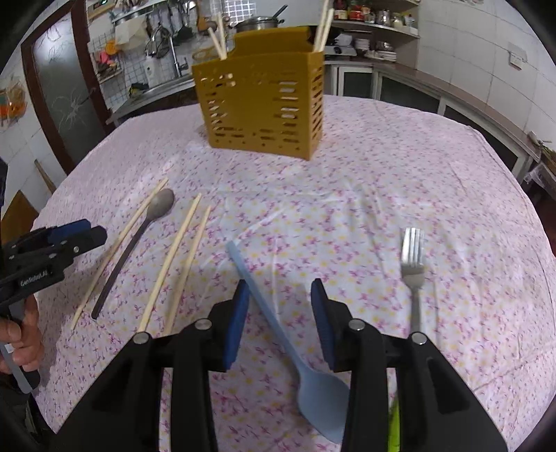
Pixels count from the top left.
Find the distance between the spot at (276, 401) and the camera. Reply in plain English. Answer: Around 10.3 centimetres.
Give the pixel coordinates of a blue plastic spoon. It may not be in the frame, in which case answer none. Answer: (281, 333)
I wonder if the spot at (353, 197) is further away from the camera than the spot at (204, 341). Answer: Yes
